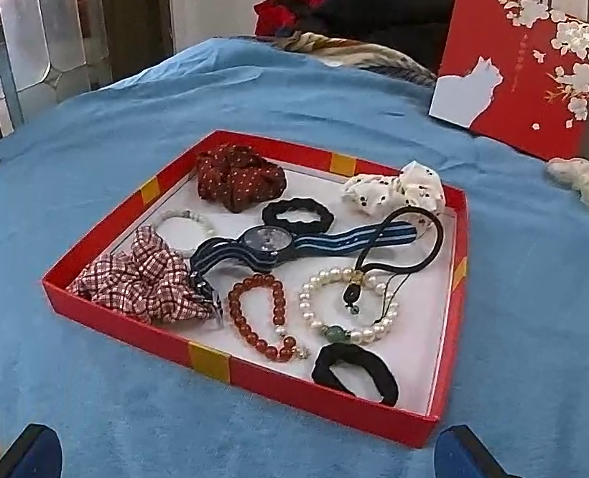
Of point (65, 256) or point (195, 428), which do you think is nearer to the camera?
point (195, 428)

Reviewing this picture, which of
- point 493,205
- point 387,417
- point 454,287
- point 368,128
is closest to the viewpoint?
point 387,417

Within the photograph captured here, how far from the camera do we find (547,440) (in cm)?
21.8

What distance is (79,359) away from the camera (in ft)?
0.813

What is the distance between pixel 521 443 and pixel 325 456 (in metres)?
0.121

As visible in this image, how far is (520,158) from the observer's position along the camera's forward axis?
554mm

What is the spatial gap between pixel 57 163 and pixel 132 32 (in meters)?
0.792

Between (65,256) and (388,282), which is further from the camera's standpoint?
(388,282)

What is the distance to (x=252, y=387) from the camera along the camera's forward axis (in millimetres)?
232

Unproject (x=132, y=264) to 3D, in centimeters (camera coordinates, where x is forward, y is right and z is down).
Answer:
(27.2, -10.4, 1.5)

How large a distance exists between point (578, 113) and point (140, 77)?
2.342ft

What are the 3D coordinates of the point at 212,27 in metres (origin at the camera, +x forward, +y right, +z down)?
(1.187, -0.222, -0.631)

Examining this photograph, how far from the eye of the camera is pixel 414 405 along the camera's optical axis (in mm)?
235

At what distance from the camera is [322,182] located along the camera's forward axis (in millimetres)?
427

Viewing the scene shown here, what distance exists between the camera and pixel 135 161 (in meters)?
0.454

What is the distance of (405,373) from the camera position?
0.829 ft

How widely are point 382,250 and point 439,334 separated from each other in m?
0.089
